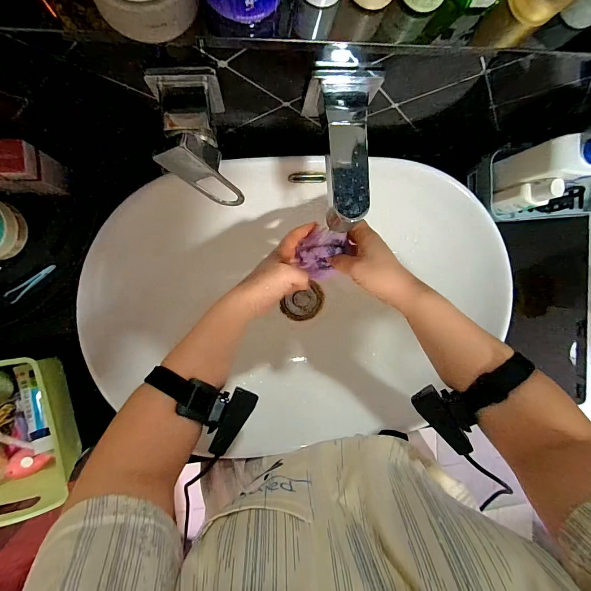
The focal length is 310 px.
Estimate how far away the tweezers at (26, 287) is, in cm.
41.2
